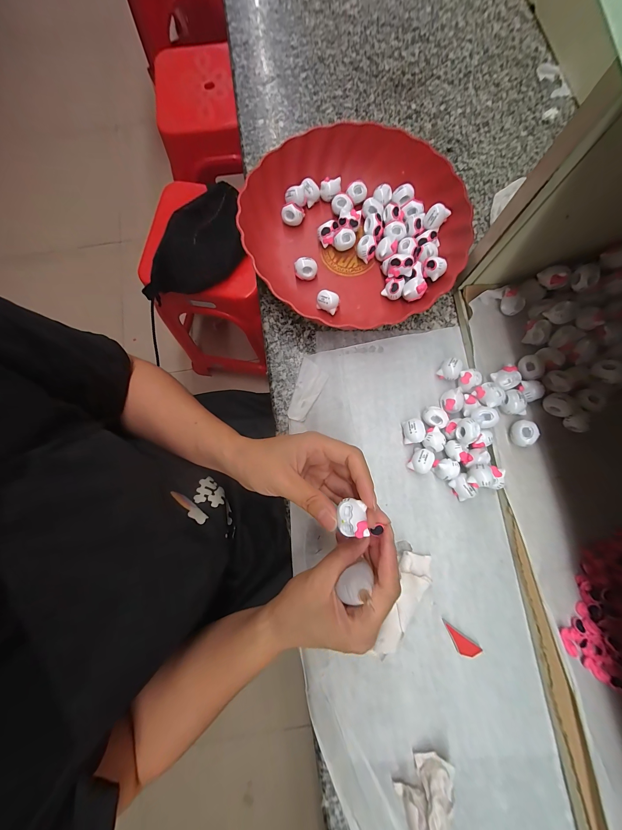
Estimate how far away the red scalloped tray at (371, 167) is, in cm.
33.1
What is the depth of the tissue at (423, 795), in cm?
23.5
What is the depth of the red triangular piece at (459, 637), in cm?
26.6
